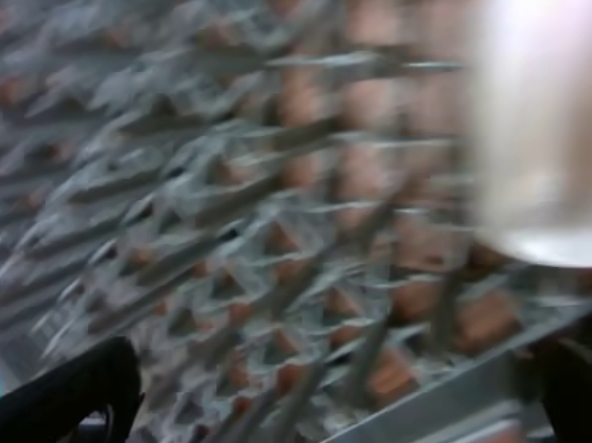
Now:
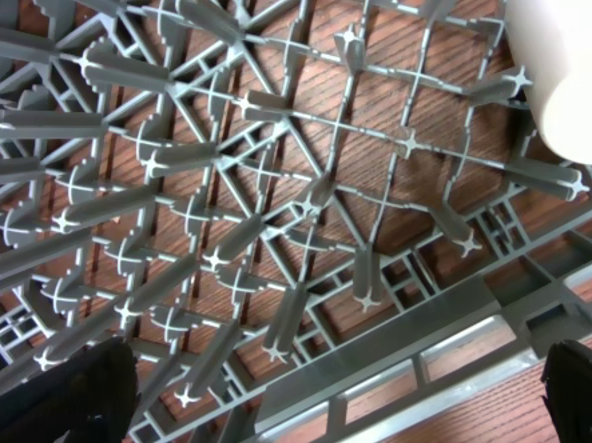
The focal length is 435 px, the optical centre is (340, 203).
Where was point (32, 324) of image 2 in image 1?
hidden
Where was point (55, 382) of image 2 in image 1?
on the gripper
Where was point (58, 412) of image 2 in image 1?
on the gripper
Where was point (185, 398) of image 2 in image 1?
out of view
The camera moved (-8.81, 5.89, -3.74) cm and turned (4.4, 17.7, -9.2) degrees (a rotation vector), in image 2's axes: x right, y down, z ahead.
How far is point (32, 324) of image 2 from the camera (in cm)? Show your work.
Same point in image 1: hidden, so can't triangulate
Estimated depth ≈ 30.6 cm
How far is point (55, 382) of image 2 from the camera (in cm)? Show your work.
Same point in image 1: it moves with the camera, so can't triangulate
Estimated depth ≈ 7.0 cm
